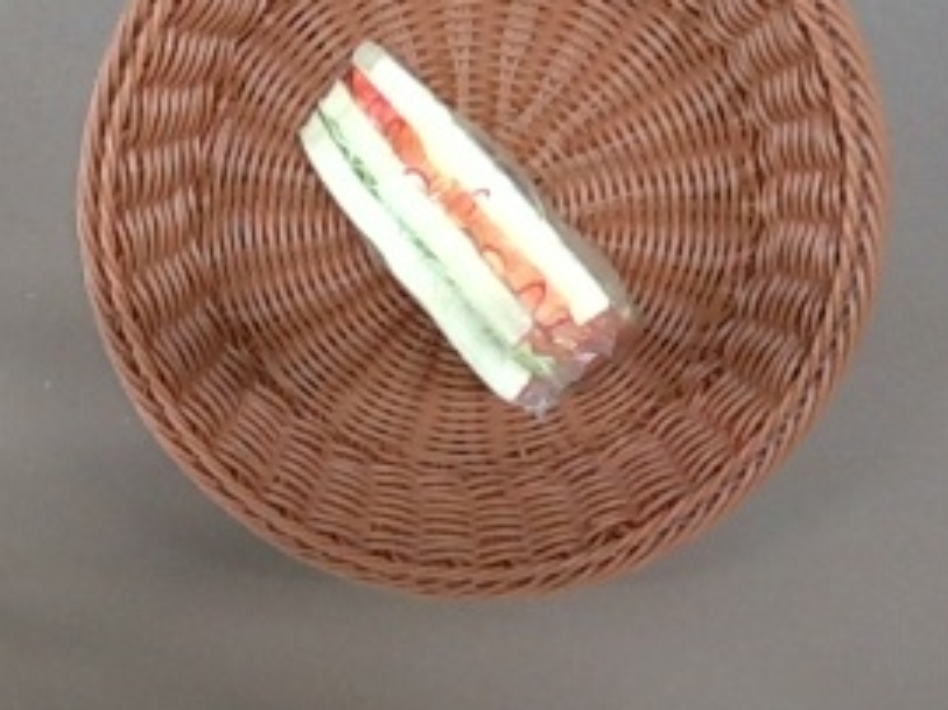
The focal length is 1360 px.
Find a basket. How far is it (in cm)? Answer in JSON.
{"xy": [208, 302], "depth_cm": 54.9}
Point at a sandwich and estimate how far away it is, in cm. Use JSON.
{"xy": [470, 222], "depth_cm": 45.4}
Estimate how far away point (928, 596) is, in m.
0.59
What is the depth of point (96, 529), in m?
0.60
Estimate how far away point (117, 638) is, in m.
0.62
